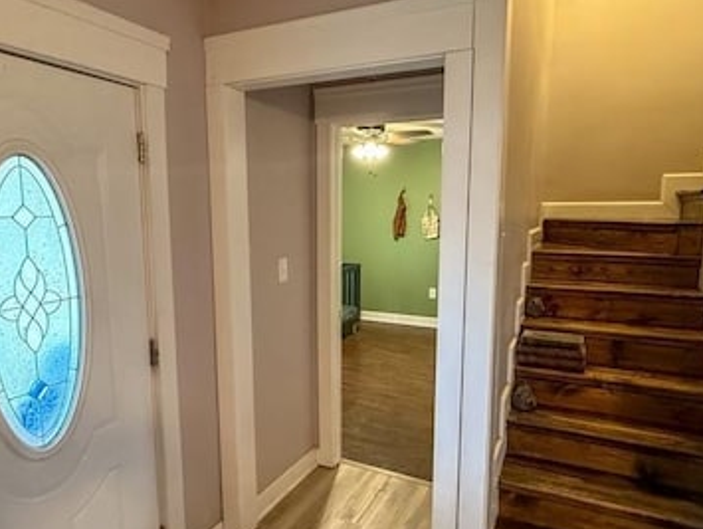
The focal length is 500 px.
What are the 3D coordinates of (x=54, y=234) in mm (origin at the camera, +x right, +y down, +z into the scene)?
(-910, -90, 1453)

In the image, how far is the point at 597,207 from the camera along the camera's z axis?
352 centimetres

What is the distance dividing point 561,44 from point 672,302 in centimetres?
196

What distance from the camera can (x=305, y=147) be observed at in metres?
2.72

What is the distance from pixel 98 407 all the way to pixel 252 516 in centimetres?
113

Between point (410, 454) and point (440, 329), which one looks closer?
point (440, 329)

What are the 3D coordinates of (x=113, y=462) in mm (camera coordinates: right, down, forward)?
(-844, 697, 1690)

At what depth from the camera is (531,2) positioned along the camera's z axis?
7.71 ft

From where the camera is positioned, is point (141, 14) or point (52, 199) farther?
point (141, 14)

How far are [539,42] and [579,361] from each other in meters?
1.70

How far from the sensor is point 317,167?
2.81 m

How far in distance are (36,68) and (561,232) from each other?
2.80 m

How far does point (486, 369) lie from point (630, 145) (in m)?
2.54

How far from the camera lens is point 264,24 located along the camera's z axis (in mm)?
1911

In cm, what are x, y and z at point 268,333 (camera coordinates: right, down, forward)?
(-44, 35, 251)

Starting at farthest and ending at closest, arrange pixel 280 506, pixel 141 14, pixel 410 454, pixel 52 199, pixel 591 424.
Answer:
1. pixel 410 454
2. pixel 280 506
3. pixel 591 424
4. pixel 141 14
5. pixel 52 199

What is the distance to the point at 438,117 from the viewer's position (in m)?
2.46

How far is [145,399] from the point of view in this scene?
181 cm

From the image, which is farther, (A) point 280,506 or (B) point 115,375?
(A) point 280,506

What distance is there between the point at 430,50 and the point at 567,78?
7.77 ft

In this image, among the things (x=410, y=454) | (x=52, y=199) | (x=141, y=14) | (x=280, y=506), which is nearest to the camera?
(x=52, y=199)

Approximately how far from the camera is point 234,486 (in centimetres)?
225

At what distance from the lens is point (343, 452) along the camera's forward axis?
3244 millimetres
